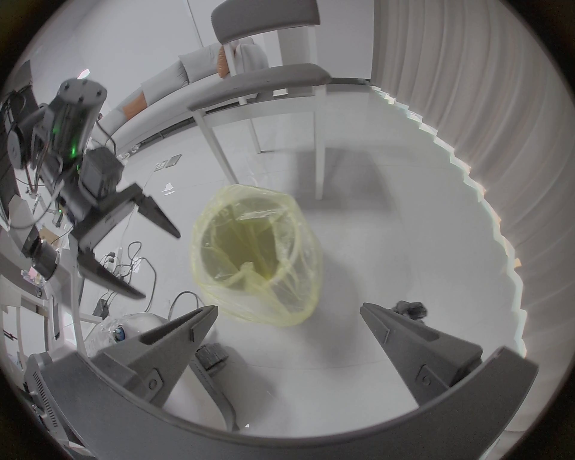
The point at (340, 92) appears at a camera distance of 51.7 in.
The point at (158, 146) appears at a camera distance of 51.6 in.
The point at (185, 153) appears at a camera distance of 41.1 in.
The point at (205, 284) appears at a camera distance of 10.5 in.
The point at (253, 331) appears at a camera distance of 16.7 in.
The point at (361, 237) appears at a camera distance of 20.7 in.
